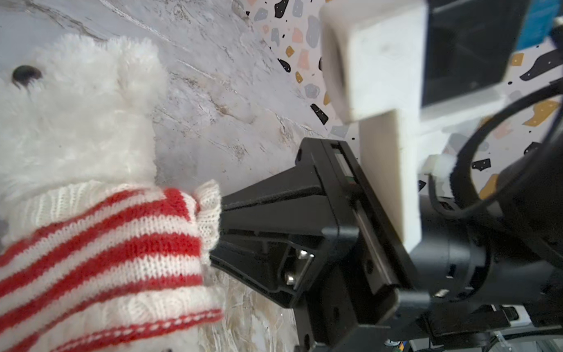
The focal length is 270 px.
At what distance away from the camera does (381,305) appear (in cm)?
11.3

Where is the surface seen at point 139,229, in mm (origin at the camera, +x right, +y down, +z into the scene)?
(-57, 20, 101)

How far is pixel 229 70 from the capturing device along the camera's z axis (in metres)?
0.501

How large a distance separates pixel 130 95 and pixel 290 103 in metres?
0.452

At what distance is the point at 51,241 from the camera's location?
10.8 cm

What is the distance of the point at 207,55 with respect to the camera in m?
0.479

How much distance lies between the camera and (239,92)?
0.487 m

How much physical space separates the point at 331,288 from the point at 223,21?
0.575 m

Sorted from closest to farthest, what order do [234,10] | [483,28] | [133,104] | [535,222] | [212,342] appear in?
[483,28], [535,222], [133,104], [212,342], [234,10]

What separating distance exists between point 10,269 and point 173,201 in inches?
3.33

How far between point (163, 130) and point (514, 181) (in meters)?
0.313

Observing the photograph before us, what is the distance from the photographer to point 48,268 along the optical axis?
0.103 m

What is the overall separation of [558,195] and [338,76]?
0.104 m

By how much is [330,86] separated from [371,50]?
0.027 meters

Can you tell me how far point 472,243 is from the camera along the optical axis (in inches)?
6.02

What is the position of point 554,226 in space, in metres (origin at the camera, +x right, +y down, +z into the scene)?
(0.109, 0.020, 0.134)

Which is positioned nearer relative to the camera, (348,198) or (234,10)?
(348,198)

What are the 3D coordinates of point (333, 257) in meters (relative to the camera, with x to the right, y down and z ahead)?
(0.022, 0.035, 0.128)

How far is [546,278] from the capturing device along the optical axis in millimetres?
163

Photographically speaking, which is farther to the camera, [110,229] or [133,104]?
[133,104]

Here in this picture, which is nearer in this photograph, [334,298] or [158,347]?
[158,347]

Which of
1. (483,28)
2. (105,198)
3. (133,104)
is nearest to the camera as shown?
(483,28)

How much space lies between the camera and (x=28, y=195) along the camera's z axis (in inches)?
4.66
